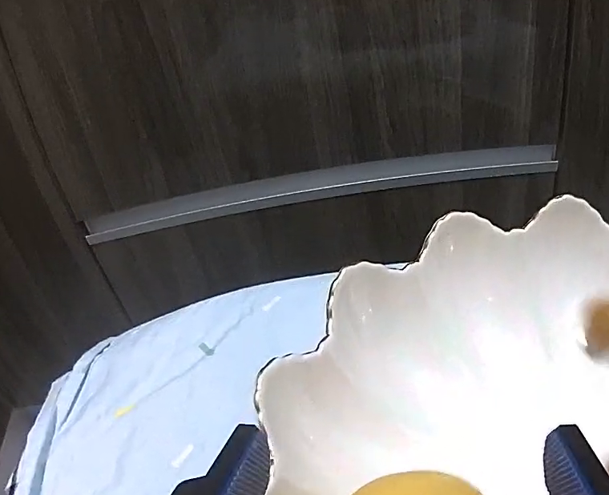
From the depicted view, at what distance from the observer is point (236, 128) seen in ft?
1.656

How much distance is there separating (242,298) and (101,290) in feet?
1.311

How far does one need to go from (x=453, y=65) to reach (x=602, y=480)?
45.4 cm

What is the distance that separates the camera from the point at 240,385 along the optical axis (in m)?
0.262

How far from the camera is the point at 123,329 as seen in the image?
68.4 cm

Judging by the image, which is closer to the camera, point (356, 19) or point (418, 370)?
point (418, 370)

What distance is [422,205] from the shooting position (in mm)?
553

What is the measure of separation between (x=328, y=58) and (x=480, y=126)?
17.7 cm

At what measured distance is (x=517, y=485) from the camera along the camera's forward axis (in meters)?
0.182

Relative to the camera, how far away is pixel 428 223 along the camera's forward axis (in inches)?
22.44

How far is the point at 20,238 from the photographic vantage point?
0.584 meters

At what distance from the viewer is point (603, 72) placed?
439 mm

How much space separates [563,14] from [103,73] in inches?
18.36

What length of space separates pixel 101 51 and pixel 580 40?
0.487m

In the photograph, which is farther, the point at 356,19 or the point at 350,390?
the point at 356,19

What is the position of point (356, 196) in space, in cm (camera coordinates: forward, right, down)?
(54.9, 5.7, -5.7)

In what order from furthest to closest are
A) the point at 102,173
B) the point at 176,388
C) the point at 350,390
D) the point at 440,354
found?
the point at 102,173 → the point at 176,388 → the point at 440,354 → the point at 350,390

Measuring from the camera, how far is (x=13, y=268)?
2.016 ft

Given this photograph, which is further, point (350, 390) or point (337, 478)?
point (350, 390)

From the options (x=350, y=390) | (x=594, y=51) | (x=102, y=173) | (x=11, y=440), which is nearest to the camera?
(x=350, y=390)

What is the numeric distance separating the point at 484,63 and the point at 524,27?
0.057 m

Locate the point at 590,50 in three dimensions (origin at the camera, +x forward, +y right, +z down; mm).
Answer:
(426, 286, -220)

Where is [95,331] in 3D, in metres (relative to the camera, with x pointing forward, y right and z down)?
(0.687, -0.318, 0.114)
